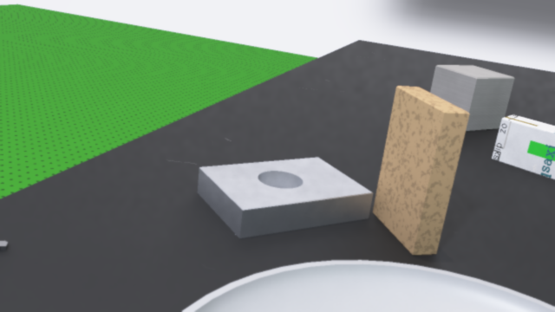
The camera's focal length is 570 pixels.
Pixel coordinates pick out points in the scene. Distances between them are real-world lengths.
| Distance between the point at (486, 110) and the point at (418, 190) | 33.3 cm |
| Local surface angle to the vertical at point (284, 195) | 90 degrees |
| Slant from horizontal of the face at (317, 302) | 30 degrees |
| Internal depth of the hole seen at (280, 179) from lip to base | 1.1 cm |
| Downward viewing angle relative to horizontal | 20 degrees |
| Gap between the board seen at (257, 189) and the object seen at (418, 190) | 0.6 cm |
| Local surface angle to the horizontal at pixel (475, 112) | 90 degrees |
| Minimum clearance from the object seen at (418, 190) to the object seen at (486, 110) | 26.3 cm |
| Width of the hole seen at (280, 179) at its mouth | 3.0 cm |
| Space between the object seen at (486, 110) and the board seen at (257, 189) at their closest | 25.6 cm |
